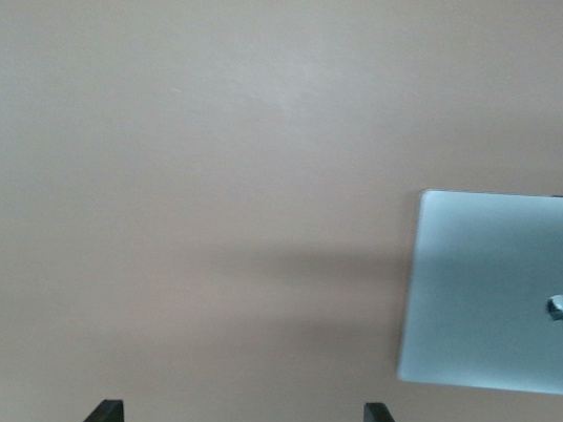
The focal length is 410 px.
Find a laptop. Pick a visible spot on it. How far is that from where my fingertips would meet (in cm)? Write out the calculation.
Where the fingertips would meet: pixel (245, 410), depth ≈ 16.4 cm
Laptop: pixel (503, 293), depth ≈ 41.5 cm
Ahead = object depth - fingertip depth = 41.5 - 16.4 = 25.1 cm
Right of the fingertips ≈ 24.9 cm
Down from the fingertips ≈ -2.4 cm
Distance = √(ahead² + right² + down²) = √(25.1² + 24.9² + (-2.4)²) = 35.4 cm
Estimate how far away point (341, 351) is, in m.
0.45
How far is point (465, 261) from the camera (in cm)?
41.1
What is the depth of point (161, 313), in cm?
46.1
